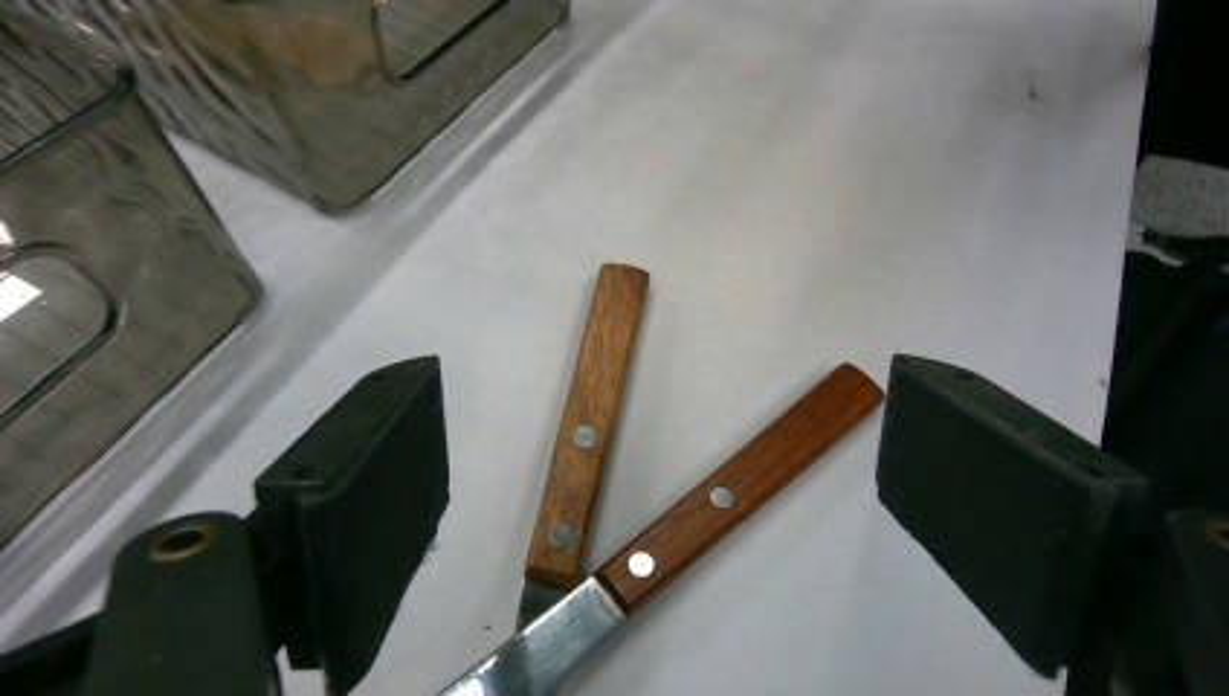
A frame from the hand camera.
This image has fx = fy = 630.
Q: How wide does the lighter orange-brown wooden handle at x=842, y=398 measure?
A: I'd say 1.4cm.
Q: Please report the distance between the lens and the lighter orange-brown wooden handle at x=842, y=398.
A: Maybe 17.8cm.
